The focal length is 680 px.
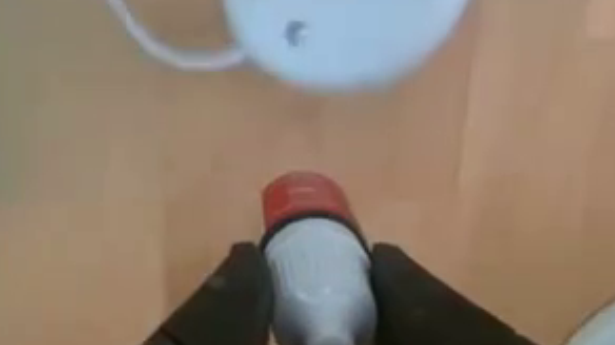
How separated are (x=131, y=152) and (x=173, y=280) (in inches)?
1.80

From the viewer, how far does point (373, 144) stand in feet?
0.727

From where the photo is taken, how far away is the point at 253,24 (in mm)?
185

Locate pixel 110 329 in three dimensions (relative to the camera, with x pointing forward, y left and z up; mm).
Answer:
(225, 66, -53)

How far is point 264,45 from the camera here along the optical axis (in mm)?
184

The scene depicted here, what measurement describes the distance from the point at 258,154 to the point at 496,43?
0.267 feet

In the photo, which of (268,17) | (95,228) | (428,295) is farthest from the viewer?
(95,228)

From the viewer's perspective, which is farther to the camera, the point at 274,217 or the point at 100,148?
the point at 100,148

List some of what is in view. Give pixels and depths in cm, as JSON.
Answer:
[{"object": "red cap", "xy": [302, 203], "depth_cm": 11.5}]

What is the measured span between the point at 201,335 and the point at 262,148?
0.473 feet

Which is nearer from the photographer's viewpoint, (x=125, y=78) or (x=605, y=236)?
(x=125, y=78)

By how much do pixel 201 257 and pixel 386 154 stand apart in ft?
0.225

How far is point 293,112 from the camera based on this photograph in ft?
0.702

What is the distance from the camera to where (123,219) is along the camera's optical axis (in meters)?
0.214

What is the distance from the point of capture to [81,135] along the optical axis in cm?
20.4

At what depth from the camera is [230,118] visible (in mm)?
211

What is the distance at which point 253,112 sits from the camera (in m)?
0.212

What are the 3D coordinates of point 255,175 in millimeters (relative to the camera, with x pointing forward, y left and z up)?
(218, 17, -1)
